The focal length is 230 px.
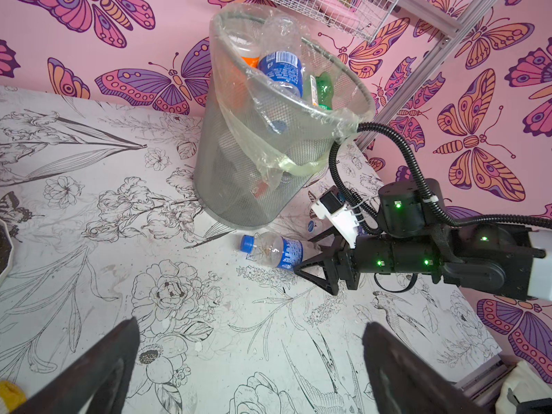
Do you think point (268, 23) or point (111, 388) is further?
point (268, 23)

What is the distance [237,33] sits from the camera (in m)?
0.367

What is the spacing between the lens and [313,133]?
0.284 meters

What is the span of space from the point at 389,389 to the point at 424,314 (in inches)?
23.72

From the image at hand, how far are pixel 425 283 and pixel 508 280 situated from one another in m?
0.392

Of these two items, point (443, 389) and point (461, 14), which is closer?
point (443, 389)

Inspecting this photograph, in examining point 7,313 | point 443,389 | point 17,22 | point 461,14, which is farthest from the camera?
point 461,14

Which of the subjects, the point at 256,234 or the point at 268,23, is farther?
the point at 256,234

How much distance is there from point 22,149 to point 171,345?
0.416 meters

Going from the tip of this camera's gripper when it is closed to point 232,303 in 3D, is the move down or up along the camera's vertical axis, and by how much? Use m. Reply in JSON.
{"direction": "down", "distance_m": 0.104}

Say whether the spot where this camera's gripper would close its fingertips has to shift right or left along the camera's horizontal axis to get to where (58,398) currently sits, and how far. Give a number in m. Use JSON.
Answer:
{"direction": "left", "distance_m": 0.043}

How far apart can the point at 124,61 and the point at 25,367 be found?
0.540 metres

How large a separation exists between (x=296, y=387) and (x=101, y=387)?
0.373 meters

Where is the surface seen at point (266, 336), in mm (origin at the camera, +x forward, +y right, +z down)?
(388, -18, 201)

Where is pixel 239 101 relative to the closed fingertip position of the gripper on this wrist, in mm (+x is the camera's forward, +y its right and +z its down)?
(187, -36, -172)

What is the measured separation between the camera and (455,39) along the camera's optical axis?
2.328 feet

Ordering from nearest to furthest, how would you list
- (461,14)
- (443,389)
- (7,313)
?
(443,389) < (7,313) < (461,14)

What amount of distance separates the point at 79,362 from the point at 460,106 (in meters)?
0.935

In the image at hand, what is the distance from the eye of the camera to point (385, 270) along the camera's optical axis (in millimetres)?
370

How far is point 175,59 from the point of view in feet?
1.702

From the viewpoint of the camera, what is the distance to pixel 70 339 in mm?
272

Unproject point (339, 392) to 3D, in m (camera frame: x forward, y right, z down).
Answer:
(0.395, 0.101, 0.282)

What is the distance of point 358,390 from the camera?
410 millimetres

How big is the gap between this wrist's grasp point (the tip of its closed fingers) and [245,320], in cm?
32.1

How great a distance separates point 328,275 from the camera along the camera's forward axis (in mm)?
380

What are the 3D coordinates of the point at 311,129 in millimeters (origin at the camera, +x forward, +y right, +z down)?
(281, 41, -87)

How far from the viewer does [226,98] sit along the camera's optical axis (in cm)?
29.5
